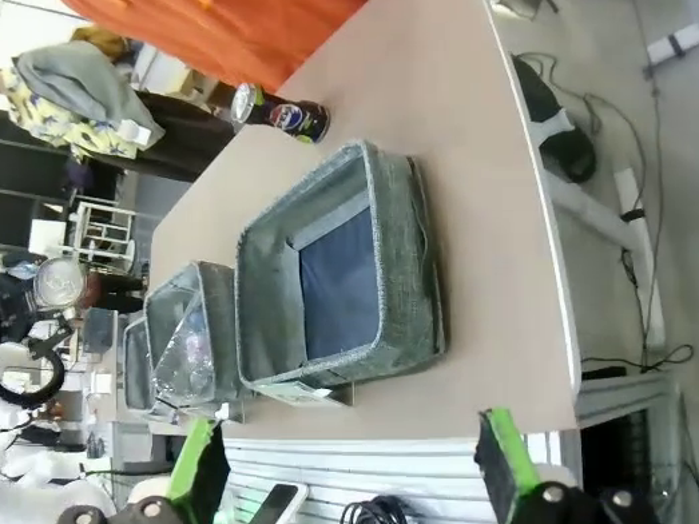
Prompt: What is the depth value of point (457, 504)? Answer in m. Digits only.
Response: 0.566

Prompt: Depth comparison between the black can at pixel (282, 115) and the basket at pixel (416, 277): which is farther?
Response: black can

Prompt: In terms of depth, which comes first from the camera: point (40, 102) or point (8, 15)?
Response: point (40, 102)

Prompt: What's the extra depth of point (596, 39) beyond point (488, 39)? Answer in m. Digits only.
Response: 0.756

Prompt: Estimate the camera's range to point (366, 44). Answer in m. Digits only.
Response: 0.630

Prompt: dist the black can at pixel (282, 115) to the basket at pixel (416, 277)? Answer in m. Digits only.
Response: 0.334

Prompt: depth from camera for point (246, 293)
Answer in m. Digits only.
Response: 0.645

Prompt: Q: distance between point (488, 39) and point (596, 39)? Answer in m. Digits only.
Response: 1.059

